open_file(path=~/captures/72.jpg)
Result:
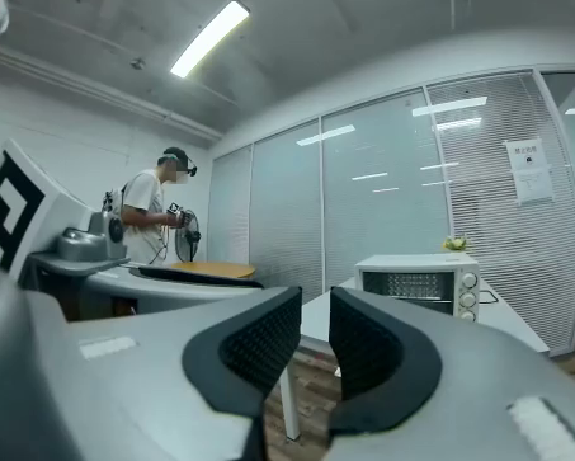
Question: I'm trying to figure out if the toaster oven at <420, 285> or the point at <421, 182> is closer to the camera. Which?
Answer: toaster oven at <420, 285>

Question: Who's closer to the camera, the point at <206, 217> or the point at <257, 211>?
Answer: point at <257, 211>

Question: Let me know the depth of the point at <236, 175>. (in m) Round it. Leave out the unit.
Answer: 2.8

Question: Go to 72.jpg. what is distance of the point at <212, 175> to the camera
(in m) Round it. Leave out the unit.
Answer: 3.3

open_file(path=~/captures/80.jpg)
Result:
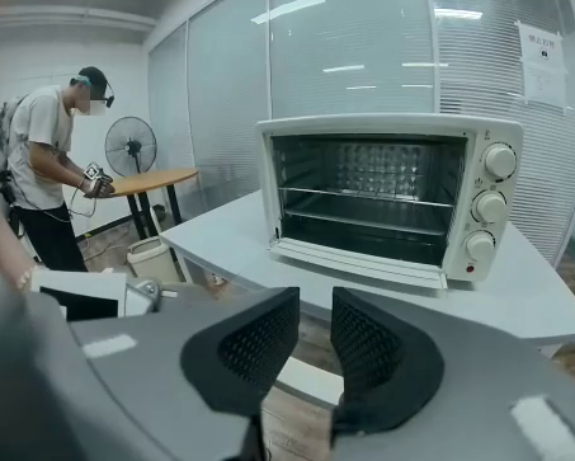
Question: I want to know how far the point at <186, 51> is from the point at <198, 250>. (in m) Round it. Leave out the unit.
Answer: 2.3

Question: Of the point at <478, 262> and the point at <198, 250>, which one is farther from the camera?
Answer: point at <198, 250>

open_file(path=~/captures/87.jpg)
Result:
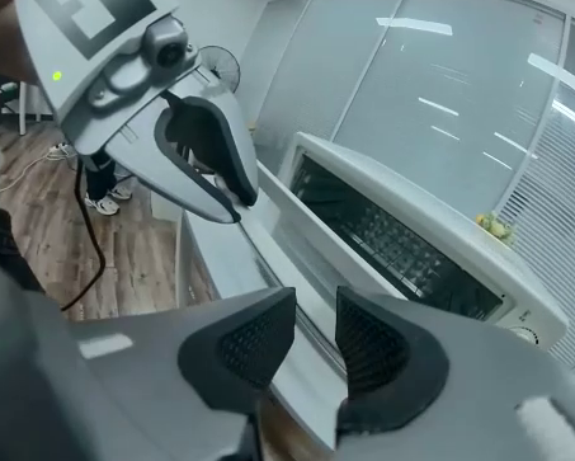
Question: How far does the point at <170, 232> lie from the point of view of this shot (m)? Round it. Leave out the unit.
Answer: 1.3

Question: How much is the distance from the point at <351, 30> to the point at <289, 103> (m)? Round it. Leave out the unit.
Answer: 0.8

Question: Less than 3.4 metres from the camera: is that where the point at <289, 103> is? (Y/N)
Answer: Y.

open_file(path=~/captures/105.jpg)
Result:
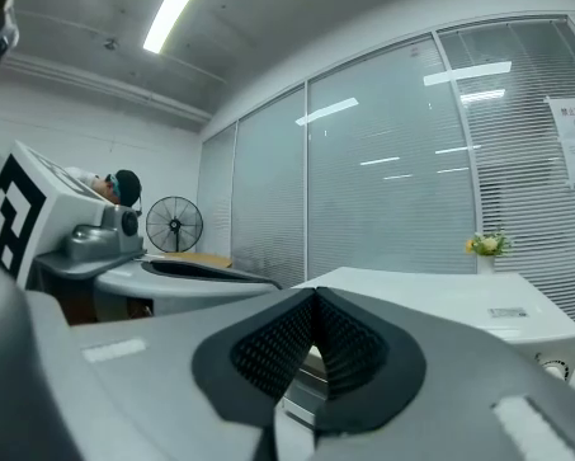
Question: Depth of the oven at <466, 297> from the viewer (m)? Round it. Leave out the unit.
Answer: 0.2

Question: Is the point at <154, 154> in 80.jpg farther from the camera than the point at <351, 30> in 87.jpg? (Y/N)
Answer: Y.

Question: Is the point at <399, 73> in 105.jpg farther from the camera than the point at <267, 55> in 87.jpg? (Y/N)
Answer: N.

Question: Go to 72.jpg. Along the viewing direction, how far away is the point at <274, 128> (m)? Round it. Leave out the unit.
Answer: 2.3

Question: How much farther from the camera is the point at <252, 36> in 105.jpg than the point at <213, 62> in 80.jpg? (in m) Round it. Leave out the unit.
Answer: 0.5

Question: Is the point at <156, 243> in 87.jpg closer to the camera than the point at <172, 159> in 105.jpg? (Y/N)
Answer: Y.

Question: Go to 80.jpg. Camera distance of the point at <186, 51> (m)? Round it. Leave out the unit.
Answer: 1.4

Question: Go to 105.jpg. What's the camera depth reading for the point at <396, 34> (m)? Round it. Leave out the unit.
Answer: 0.8

